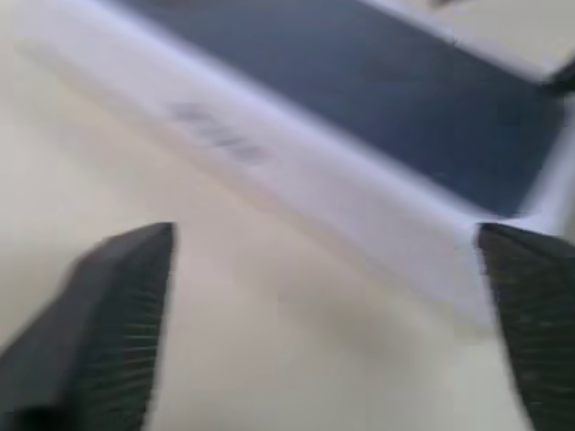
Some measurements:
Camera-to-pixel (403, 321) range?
138 millimeters from the camera.
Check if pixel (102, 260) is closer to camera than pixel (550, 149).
yes
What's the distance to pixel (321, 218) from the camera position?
Its depth is about 156 millimeters.
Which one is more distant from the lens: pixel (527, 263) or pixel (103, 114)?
Pixel (103, 114), by depth.
